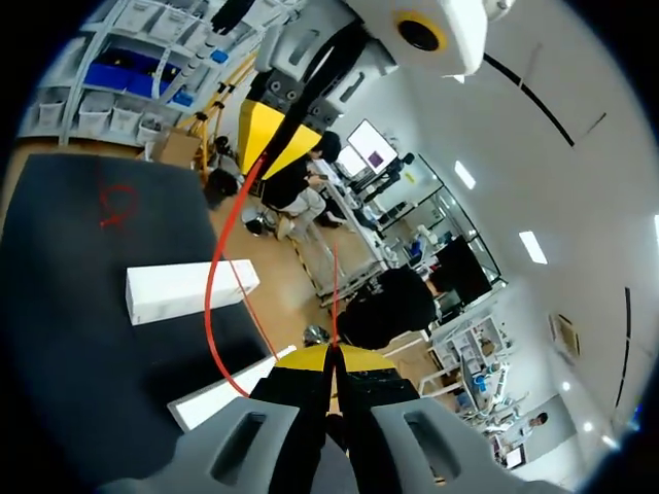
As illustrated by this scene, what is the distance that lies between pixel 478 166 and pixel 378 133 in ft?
6.765

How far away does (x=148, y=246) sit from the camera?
0.357 m

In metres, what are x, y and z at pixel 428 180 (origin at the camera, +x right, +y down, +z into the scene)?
(2.507, -1.910, 5.218)

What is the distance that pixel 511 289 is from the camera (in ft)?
11.474

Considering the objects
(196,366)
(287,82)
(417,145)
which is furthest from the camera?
(417,145)

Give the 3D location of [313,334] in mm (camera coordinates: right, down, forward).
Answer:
(-183, 704, 1743)

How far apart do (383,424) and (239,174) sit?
2400mm

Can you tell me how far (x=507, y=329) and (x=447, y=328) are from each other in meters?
1.407

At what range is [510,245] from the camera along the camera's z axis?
339.6 cm

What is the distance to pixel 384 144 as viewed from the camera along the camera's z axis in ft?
6.914

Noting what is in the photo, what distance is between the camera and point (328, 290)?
212.8 cm

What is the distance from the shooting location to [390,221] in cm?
577.8

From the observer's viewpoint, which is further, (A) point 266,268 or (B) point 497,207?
(B) point 497,207

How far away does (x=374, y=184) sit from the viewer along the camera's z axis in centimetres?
342.8

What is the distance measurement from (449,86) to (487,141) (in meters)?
0.858

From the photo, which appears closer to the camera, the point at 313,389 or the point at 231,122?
the point at 313,389

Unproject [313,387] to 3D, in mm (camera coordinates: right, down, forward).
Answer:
(-7, 45, 62)

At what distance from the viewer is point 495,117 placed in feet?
4.882

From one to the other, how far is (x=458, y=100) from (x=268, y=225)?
2779mm

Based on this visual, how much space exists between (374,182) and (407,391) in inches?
130.97

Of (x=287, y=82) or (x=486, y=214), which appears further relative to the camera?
(x=486, y=214)

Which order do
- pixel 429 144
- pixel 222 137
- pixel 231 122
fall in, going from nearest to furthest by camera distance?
pixel 222 137
pixel 231 122
pixel 429 144

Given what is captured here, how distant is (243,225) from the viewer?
6.051 ft
